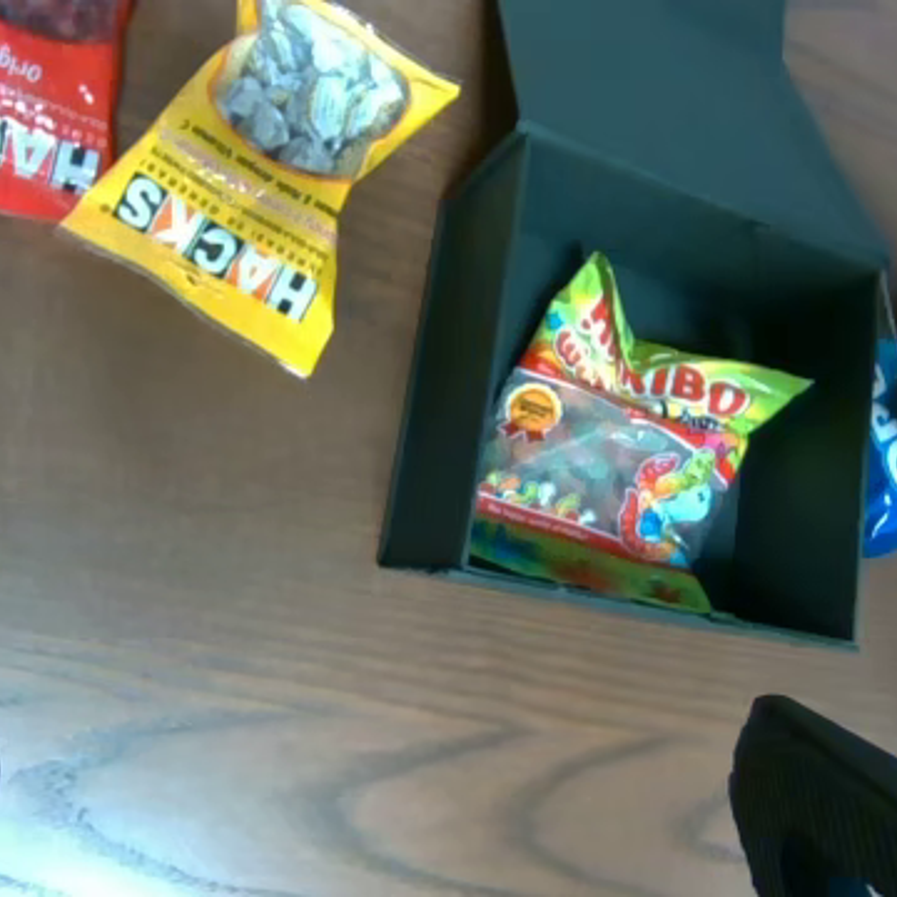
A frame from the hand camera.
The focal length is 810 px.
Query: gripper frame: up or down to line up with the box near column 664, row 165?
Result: up
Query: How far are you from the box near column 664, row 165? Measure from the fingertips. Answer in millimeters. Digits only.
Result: 326
